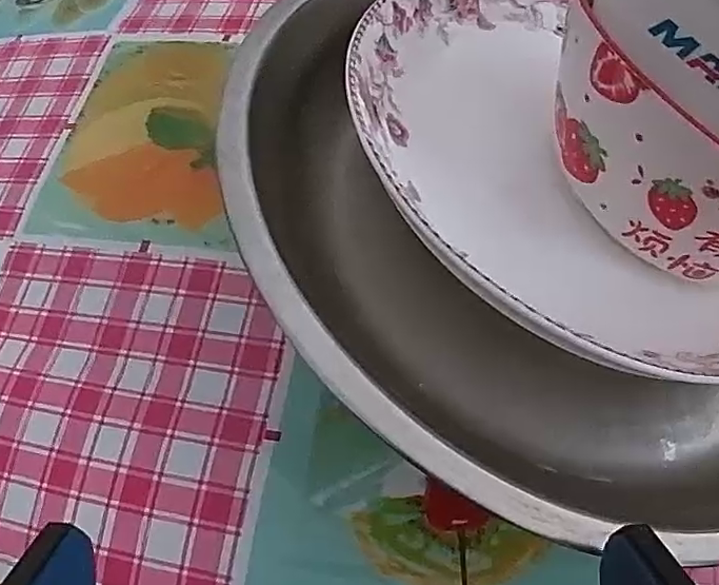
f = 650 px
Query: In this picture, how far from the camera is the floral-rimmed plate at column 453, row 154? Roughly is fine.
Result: 202 mm
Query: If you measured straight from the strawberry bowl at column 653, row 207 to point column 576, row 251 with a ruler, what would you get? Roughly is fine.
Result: 32 mm
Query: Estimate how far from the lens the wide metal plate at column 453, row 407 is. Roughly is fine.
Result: 160 mm
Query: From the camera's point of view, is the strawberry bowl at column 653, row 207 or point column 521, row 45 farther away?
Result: point column 521, row 45
